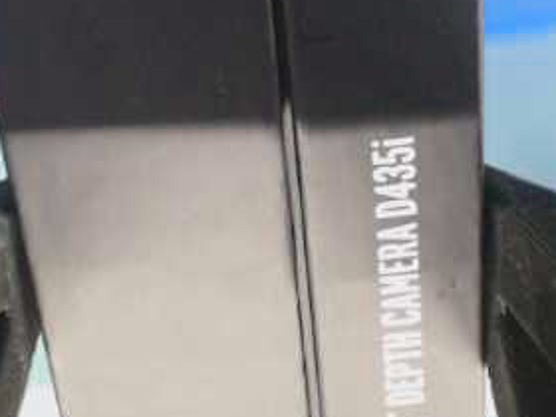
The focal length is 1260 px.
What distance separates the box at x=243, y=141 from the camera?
13.7 centimetres
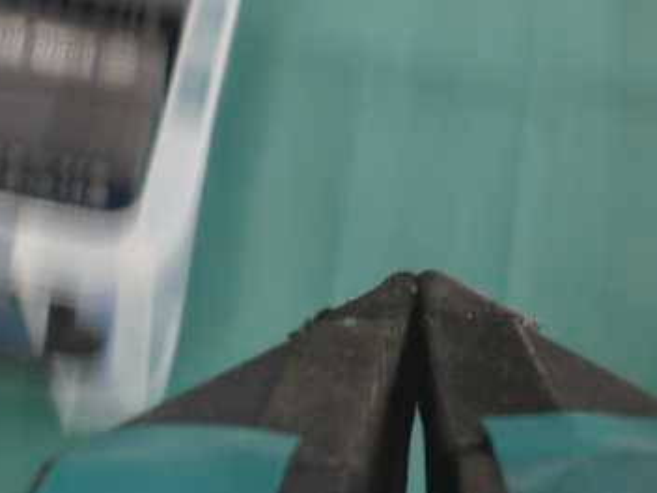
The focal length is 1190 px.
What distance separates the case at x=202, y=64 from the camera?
35.2 centimetres
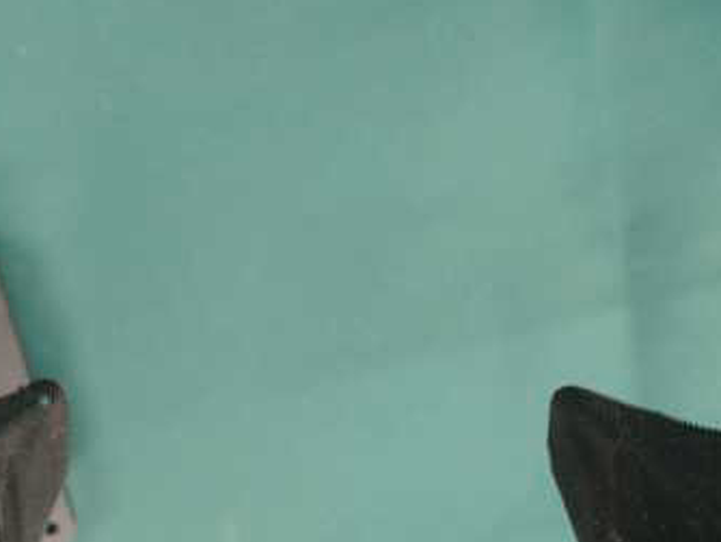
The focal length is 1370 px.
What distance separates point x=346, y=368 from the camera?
42.2 centimetres
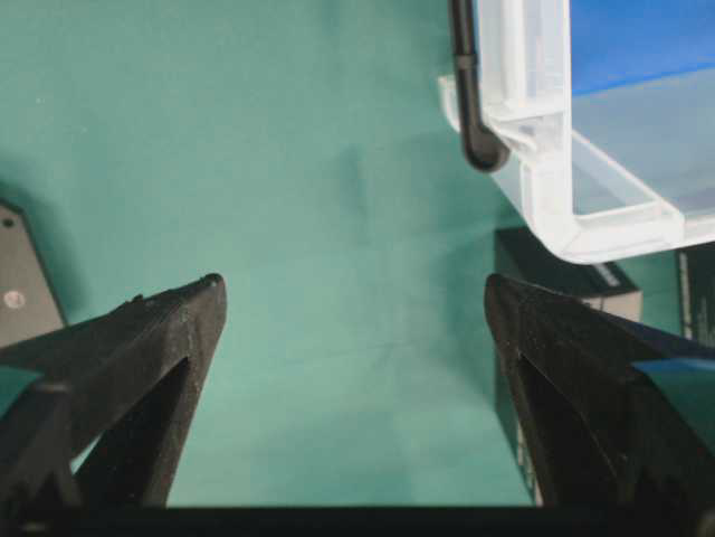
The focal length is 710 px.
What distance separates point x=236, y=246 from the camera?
41.4 centimetres
